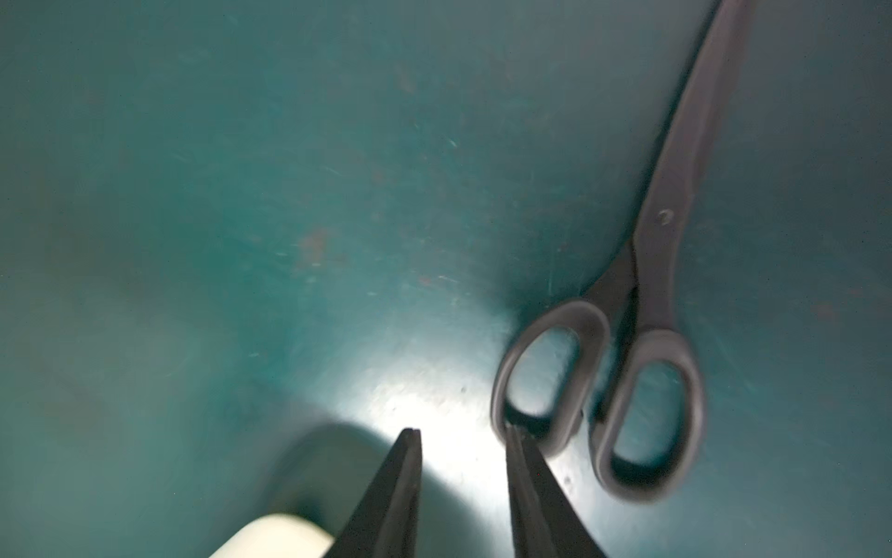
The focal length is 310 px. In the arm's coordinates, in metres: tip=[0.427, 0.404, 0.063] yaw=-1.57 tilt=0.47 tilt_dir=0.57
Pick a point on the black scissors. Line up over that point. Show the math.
Black scissors: pixel (663, 227)
Going straight down, the gripper lands at: (487, 389)
Gap right in the picture ≈ 0.064 m
Gap up in the picture ≈ 0.066 m
Picture right, in the arm's axes = (cos(yaw), sin(yaw)) = (cos(-1.57), sin(-1.57)) = (0.001, -1.000)
Picture up, in the arm's axes = (-sin(yaw), cos(yaw)) = (1.000, 0.001)
Move = gap right × picture right + gap up × picture up = 0.064 × (0.001, -1.000) + 0.066 × (1.000, 0.001) = (0.066, -0.064) m
New position = tip + move = (0.427, 0.404) + (0.066, -0.064) = (0.493, 0.340) m
Distance to move = √(0.066² + (-0.064)²) = 0.092 m
Lined up already (within 0.02 m)? 0.092 ≥ 0.02, so no
